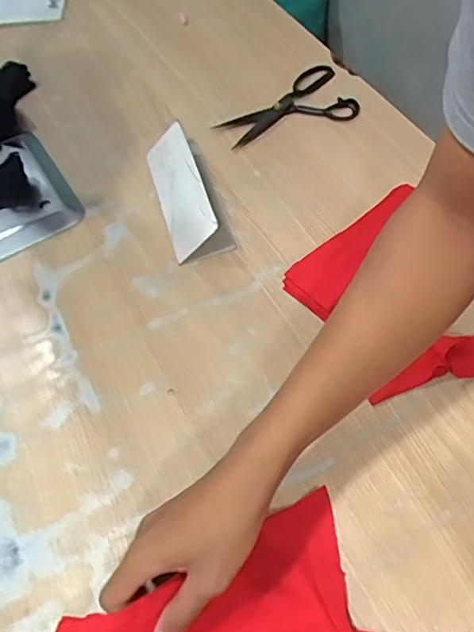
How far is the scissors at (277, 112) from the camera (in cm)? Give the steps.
Edge pixels: (213, 129), (341, 97)
Actual size parallel to the image plane ≈ 19.4 cm
Apparent size = √((341 - 213)² + (129 - 97)²) = 132 px
Focal length ≈ 540 px
Depth = focal length · actual size / apparent size = 540 · 19.4 / 132 = 79.4 cm
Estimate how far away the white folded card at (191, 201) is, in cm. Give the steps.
Edge pixels: (170, 126), (218, 253)
Actual size parallel to the image plane ≈ 17.6 cm
Apparent size = √((218 - 170)² + (253 - 126)²) = 136 px
Depth = focal length · actual size / apparent size = 540 · 17.6 / 136 = 69.9 cm
